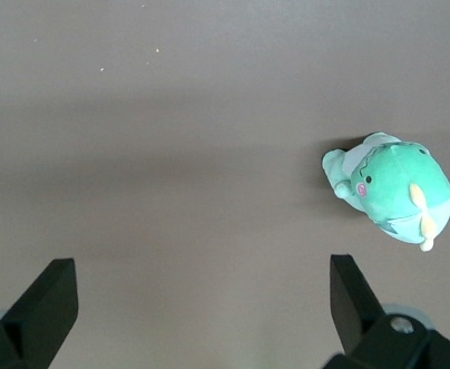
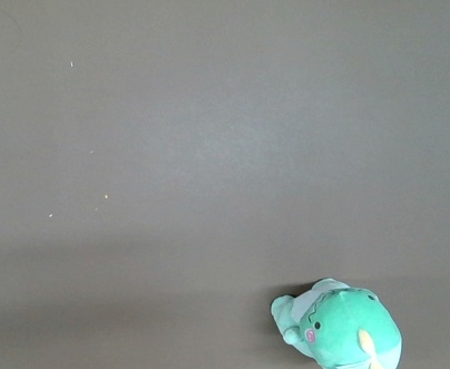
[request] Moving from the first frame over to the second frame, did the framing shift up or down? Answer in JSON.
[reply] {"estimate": "up"}
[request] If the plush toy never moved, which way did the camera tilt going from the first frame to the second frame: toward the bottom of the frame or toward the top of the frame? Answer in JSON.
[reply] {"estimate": "toward the top of the frame"}
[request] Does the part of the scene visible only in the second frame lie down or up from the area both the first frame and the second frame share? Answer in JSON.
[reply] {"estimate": "up"}
